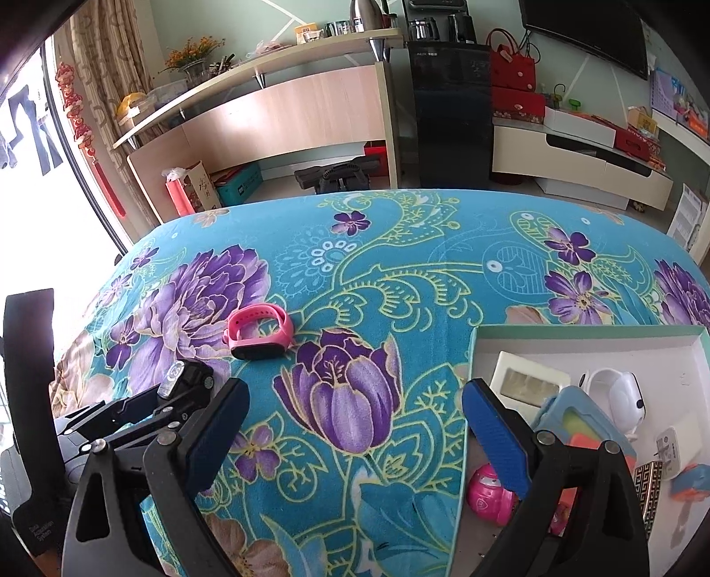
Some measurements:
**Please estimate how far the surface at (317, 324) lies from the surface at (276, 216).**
About 7.7 inches.

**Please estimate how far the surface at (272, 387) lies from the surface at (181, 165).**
About 63.2 inches.

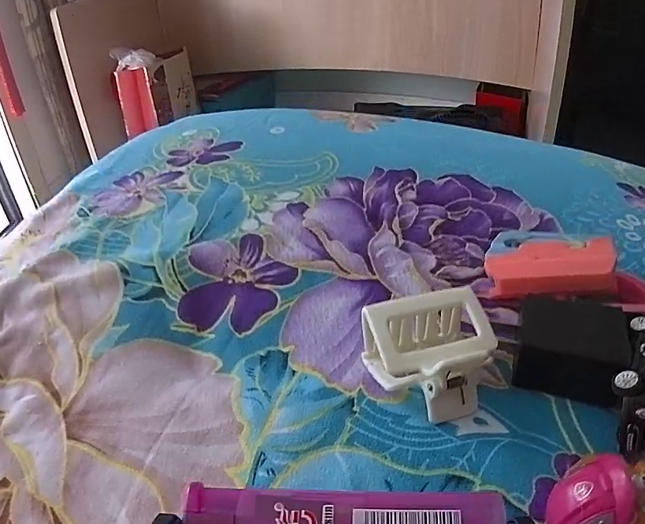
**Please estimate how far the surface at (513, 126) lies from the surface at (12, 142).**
About 57.1 inches.

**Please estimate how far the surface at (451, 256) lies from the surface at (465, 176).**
About 4.1 inches.

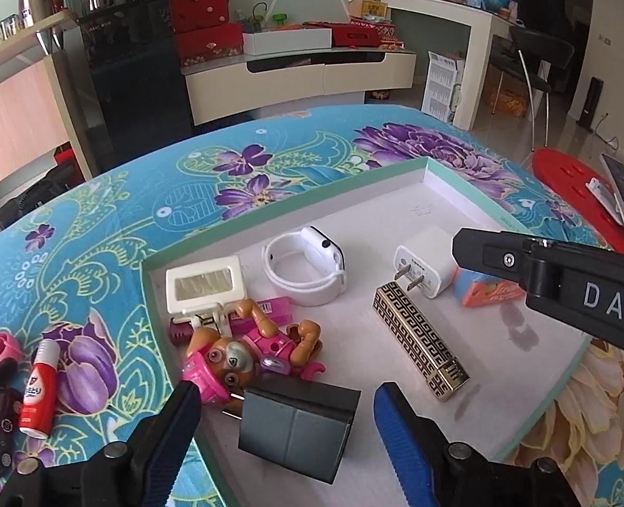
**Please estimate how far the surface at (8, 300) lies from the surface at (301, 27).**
About 63.3 inches.

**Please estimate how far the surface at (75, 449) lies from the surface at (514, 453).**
About 10.9 inches.

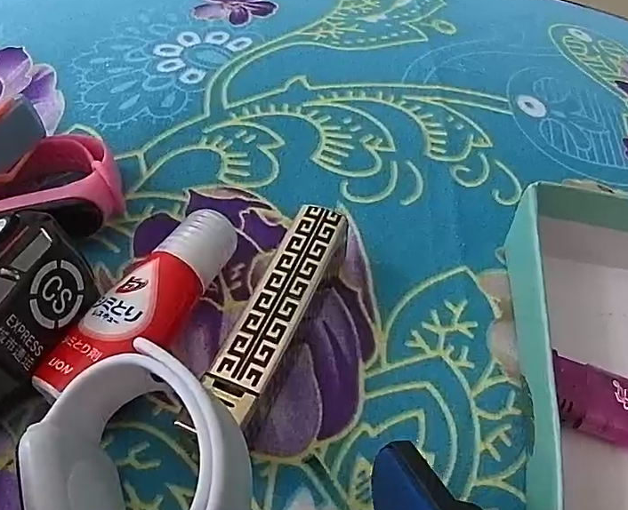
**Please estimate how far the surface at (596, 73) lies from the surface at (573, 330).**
About 6.9 inches.

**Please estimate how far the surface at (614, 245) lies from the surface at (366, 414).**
About 4.3 inches.

